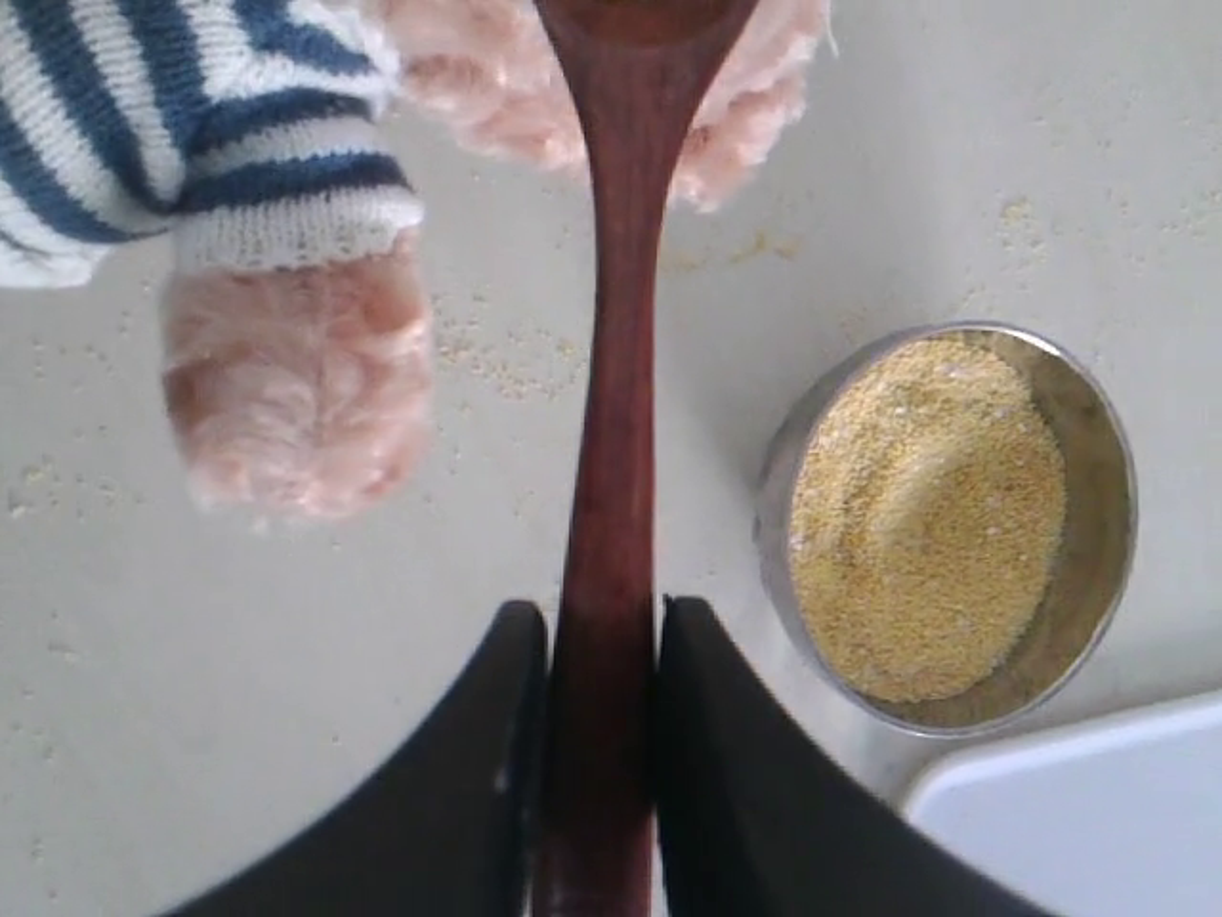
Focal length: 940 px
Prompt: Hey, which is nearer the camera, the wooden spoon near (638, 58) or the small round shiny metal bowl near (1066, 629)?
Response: The wooden spoon.

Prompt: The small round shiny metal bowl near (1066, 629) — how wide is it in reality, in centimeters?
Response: 14.3 cm.

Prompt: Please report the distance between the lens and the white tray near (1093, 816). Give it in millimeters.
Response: 420 mm.

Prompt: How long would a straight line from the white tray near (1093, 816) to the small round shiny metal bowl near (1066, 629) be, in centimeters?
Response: 13.7 cm.

